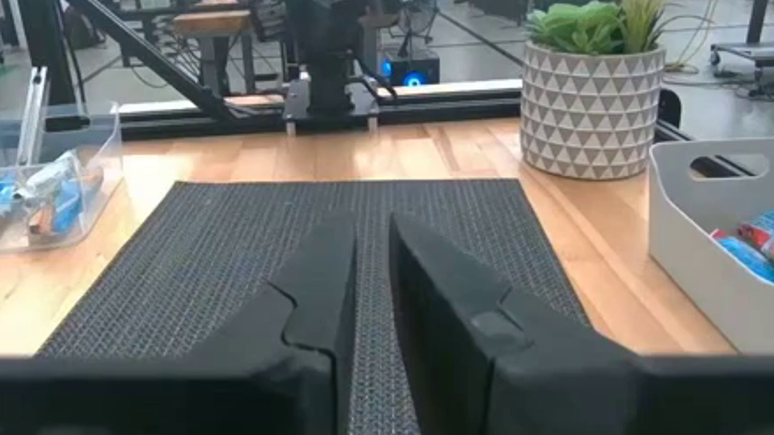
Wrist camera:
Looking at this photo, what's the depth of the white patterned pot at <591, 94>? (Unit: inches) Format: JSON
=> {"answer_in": 20.9}
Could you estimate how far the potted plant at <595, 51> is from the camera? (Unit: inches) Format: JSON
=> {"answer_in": 21.2}
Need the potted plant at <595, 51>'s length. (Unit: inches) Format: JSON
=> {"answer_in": 6.8}
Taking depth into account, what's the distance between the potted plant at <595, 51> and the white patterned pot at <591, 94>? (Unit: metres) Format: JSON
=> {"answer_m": 0.042}
